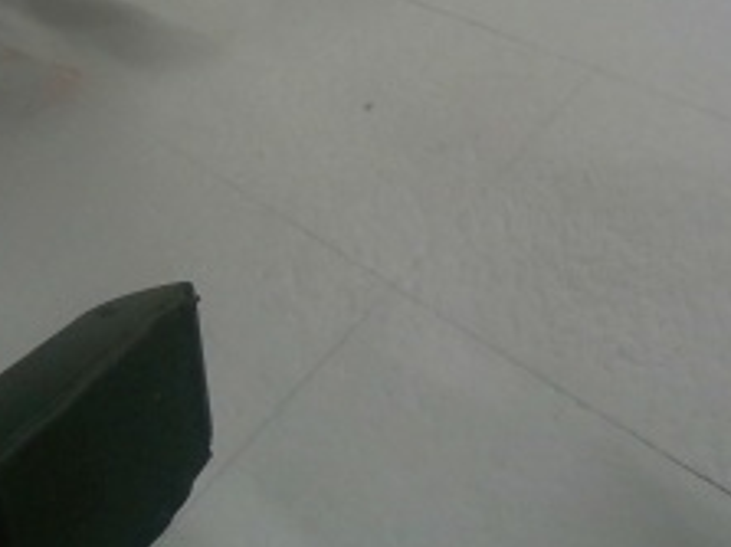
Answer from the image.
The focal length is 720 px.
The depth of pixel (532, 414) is 0.15 m.
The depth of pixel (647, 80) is 0.20 m.
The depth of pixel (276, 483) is 0.16 m.
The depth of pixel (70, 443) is 0.07 m.
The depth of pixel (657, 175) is 0.18 m.
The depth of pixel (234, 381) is 0.17 m.
